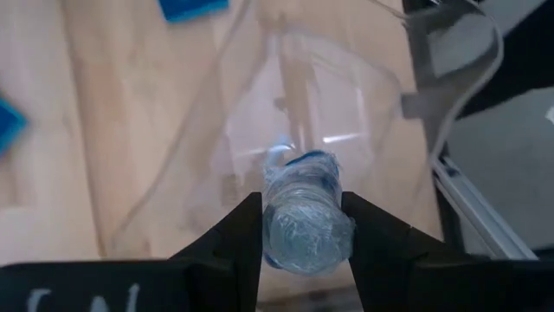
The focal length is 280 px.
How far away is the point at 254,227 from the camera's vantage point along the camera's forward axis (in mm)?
79

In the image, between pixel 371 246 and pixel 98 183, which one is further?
pixel 98 183

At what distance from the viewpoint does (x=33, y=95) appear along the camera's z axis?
0.263 meters

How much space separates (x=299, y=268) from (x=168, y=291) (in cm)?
5.6

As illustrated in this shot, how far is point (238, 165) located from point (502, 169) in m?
0.274

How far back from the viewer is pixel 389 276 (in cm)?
6.8

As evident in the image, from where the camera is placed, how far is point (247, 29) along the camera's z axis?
10.90 inches

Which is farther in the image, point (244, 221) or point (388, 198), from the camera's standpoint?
point (388, 198)

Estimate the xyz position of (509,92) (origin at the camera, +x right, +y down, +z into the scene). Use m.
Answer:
(0.243, -0.070, 0.293)

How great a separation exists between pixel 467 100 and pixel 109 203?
37.3cm

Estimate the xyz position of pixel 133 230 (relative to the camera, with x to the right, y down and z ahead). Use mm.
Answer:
(-139, 68, 267)

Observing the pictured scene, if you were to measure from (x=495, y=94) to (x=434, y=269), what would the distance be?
1.060 ft

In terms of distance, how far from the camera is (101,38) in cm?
26.8

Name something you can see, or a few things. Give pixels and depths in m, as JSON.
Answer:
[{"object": "small blue bottle", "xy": [302, 216], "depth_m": 0.082}]

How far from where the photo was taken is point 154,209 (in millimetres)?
268

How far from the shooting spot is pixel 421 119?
0.286 metres

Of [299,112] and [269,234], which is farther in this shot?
[299,112]

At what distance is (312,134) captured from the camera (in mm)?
279
